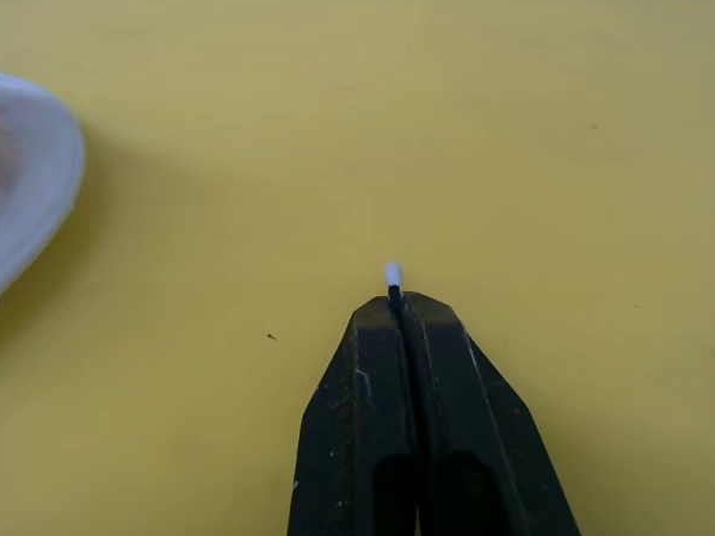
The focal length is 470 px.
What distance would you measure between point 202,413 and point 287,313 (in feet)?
0.092

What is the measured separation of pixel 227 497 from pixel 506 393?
52mm

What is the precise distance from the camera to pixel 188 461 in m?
0.087

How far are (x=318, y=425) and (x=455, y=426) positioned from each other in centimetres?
1.9

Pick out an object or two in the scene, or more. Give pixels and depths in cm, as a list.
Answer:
- match [393, 273]: 11.3 cm

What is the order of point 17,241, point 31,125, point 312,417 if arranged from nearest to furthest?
point 312,417 → point 17,241 → point 31,125

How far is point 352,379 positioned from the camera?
0.069 meters

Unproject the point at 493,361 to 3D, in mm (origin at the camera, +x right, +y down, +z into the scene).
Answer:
(29, 20, 99)

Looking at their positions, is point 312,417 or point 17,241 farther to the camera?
point 17,241

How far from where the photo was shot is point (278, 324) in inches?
4.18

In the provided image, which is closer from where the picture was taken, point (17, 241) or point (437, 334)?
point (437, 334)

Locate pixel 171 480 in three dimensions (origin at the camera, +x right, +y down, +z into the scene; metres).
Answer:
(-0.034, 0.039, 0.085)

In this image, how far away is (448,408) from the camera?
0.063 metres

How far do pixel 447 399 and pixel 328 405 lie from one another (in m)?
0.017

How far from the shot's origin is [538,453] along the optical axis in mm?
62

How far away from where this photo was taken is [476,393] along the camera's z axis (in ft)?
0.216

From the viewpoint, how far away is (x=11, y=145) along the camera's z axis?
114 mm

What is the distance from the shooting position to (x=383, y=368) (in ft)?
0.227
